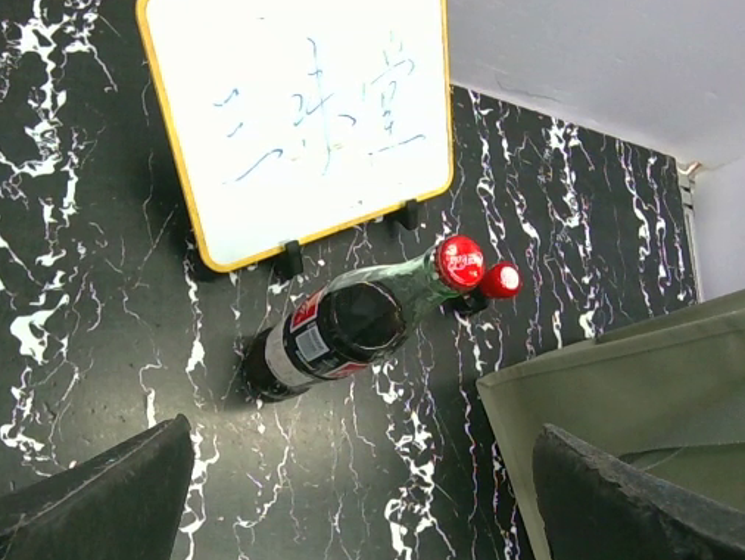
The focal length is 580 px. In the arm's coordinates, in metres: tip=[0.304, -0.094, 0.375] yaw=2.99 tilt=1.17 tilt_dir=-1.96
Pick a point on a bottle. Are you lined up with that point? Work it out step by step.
Bottle: pixel (352, 323)
Where the gripper would land, going straight down: (147, 473)
Offset right in the picture ≈ 0.081 m
Offset up in the picture ≈ 0.083 m
Picture right, in the arm's axes = (cos(yaw), sin(yaw)) = (cos(2.99), sin(2.99)) = (-0.989, 0.151)
Picture up, in the arm's axes = (-sin(yaw), cos(yaw)) = (-0.151, -0.989)
Move = offset right * picture right + offset up * picture up = 0.081 * (-0.989, 0.151) + 0.083 * (-0.151, -0.989) = (-0.093, -0.070) m
Target = tip + move = (0.304, -0.094) + (-0.093, -0.070) = (0.211, -0.164) m
Length of the move = sqrt((-0.093)^2 + (-0.070)^2) = 0.116 m
Lined up (within 0.02 m)? 0.116 >= 0.02, so no
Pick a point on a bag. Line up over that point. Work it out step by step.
Bag: pixel (689, 392)
Where the gripper would land, going straight down: (147, 473)
Offset right in the picture ≈ 0.349 m
Offset up in the picture ≈ 0.058 m
Picture right, in the arm's axes = (cos(yaw), sin(yaw)) = (cos(2.99), sin(2.99)) = (-0.989, 0.151)
Picture up, in the arm's axes = (-sin(yaw), cos(yaw)) = (-0.151, -0.989)
Move = offset right * picture right + offset up * picture up = 0.349 * (-0.989, 0.151) + 0.058 * (-0.151, -0.989) = (-0.354, -0.005) m
Target = tip + move = (0.304, -0.094) + (-0.354, -0.005) = (-0.050, -0.099) m
Length of the move = sqrt((-0.354)^2 + (-0.005)^2) = 0.354 m
Already lined up (within 0.02 m)? 0.354 >= 0.02, so no
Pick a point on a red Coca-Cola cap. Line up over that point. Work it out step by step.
Red Coca-Cola cap: pixel (460, 263)
Where the gripper would land, going straight down: (147, 473)
Offset right in the picture ≈ 0.091 m
Offset up in the picture ≈ 0.091 m
Picture right, in the arm's axes = (cos(yaw), sin(yaw)) = (cos(2.99), sin(2.99)) = (-0.989, 0.151)
Picture up, in the arm's axes = (-sin(yaw), cos(yaw)) = (-0.151, -0.989)
Move = offset right * picture right + offset up * picture up = 0.091 * (-0.989, 0.151) + 0.091 * (-0.151, -0.989) = (-0.104, -0.076) m
Target = tip + move = (0.304, -0.094) + (-0.104, -0.076) = (0.200, -0.170) m
Length of the move = sqrt((-0.104)^2 + (-0.076)^2) = 0.129 m
Already lined up (within 0.02 m)? 0.129 >= 0.02, so no
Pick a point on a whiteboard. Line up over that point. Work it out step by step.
Whiteboard: pixel (306, 105)
Where the gripper would land, going straight down: (147, 473)
Offset right in the picture ≈ 0.087 m
Offset up in the picture ≈ 0.304 m
Picture right, in the arm's axes = (cos(yaw), sin(yaw)) = (cos(2.99), sin(2.99)) = (-0.989, 0.151)
Picture up, in the arm's axes = (-sin(yaw), cos(yaw)) = (-0.151, -0.989)
Move = offset right * picture right + offset up * picture up = 0.087 * (-0.989, 0.151) + 0.304 * (-0.151, -0.989) = (-0.132, -0.288) m
Target = tip + move = (0.304, -0.094) + (-0.132, -0.288) = (0.172, -0.382) m
Length of the move = sqrt((-0.132)^2 + (-0.288)^2) = 0.317 m
Already lined up (within 0.02 m)? 0.317 >= 0.02, so no
